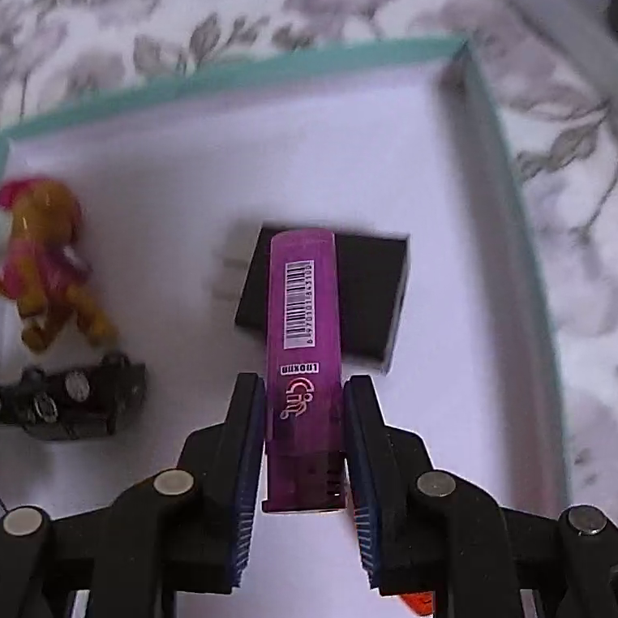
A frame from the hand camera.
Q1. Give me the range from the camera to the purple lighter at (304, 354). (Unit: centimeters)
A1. Approx. 12.6 cm.

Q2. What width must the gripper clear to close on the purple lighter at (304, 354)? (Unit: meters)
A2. Approx. 0.019 m.

